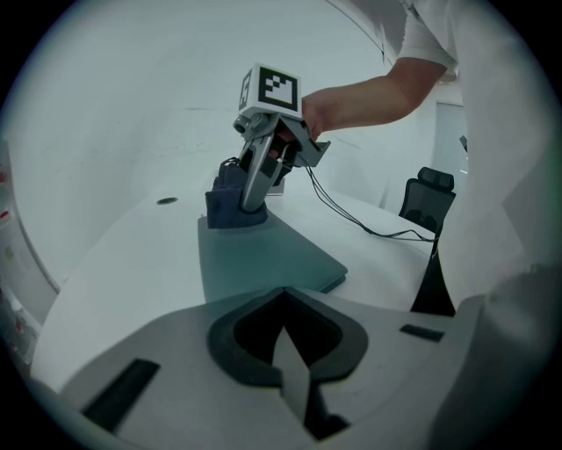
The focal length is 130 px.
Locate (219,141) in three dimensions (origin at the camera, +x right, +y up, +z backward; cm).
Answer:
(-23.9, 31.2, -43.1)

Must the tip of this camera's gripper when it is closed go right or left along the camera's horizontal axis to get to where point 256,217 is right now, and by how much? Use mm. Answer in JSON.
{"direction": "left", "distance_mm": 43}

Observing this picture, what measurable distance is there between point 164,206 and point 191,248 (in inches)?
9.82

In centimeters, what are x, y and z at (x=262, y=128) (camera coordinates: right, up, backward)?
(-2.5, 12.3, -14.9)

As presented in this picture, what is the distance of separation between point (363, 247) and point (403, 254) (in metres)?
0.093

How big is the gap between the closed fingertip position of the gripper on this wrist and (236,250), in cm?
8.2

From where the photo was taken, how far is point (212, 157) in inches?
17.54

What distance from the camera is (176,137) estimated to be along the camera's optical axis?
350 mm

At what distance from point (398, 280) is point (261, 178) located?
0.782ft

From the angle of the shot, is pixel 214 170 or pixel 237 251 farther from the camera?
pixel 214 170

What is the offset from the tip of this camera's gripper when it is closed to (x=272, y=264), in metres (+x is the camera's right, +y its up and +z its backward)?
(-0.018, 0.006, -0.038)

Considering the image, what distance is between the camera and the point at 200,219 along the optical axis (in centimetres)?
23.2

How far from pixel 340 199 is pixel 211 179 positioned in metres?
0.539

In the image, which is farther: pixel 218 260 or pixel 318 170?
pixel 318 170

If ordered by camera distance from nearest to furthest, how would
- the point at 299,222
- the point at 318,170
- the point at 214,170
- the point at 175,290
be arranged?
the point at 175,290 → the point at 299,222 → the point at 214,170 → the point at 318,170

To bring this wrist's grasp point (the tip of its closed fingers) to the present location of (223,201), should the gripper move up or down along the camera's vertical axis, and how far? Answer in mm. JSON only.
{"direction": "up", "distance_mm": 81}

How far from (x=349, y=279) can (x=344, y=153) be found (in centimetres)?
86.6

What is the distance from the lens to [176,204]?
31.9cm

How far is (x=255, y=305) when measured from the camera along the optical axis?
3.03 inches

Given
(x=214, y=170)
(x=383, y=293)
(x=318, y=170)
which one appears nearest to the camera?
(x=383, y=293)

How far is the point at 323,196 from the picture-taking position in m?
0.558

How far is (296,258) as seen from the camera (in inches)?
6.25

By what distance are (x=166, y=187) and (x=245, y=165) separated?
17.03 inches

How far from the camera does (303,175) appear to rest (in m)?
0.675

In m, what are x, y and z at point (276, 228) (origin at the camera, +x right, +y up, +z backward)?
(-0.009, -0.009, -0.219)

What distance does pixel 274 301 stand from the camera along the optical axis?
0.092 meters
